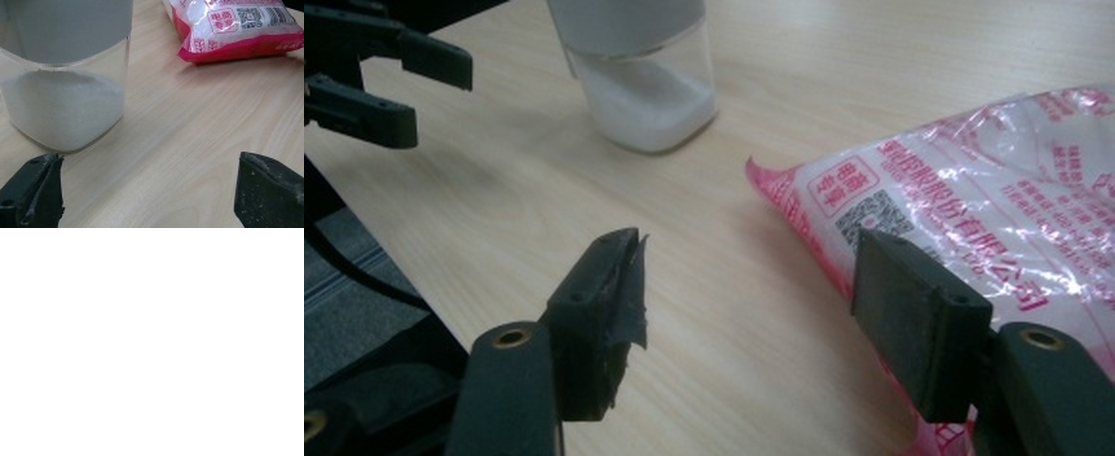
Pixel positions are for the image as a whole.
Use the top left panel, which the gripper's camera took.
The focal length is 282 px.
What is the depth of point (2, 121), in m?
0.209
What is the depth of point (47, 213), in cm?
8.1
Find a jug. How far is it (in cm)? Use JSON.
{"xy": [47, 66], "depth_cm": 14.3}
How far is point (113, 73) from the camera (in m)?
0.175
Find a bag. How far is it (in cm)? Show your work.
Pixel: (233, 25)
Opposite edges: (176, 29), (303, 29)
Size in the image = 303 - 176 = 127 px
Physical size ≈ 12.5 cm
Depth = focal length * physical size / size in the image = 282 * 12.5 / 127 = 27.8 cm
